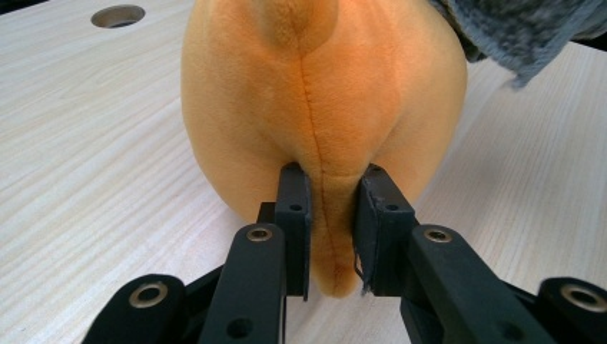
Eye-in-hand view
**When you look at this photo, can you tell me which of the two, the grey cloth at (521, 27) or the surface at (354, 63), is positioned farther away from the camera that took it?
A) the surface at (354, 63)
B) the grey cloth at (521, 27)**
B

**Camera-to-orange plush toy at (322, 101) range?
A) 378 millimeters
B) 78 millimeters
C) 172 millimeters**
B

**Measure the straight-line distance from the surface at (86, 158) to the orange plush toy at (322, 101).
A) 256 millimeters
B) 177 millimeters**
B

